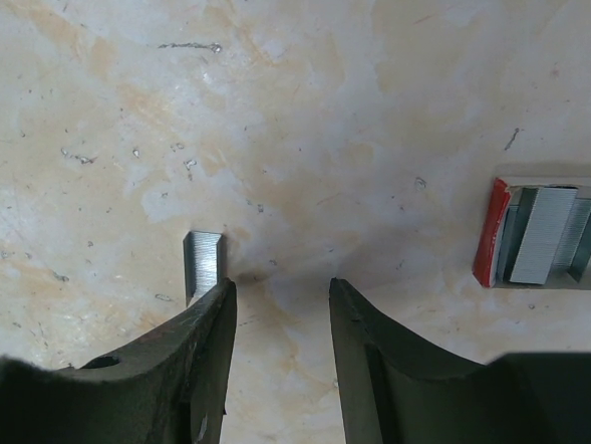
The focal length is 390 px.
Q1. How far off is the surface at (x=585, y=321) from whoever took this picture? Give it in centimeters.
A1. 14.9 centimeters

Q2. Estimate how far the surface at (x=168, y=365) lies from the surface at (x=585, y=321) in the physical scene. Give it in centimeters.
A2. 15.7 centimeters

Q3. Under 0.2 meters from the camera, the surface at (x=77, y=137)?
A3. yes

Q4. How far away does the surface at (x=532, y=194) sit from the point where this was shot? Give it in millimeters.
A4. 123 millimeters

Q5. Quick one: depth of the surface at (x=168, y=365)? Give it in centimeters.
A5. 7.0 centimeters

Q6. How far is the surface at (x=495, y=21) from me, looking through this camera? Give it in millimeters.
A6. 112 millimeters

